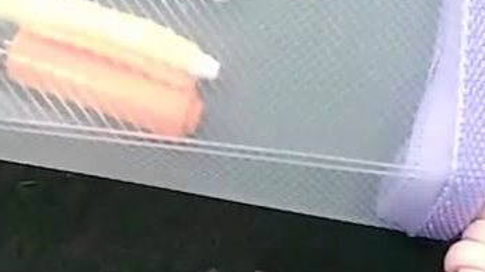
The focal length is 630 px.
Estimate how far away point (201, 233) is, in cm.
15.5
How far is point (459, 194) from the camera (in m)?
0.148
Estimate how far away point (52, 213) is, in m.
0.153
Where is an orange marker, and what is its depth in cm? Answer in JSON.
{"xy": [103, 73], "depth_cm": 15.7}
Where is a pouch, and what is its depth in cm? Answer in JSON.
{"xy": [292, 32], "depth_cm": 16.3}
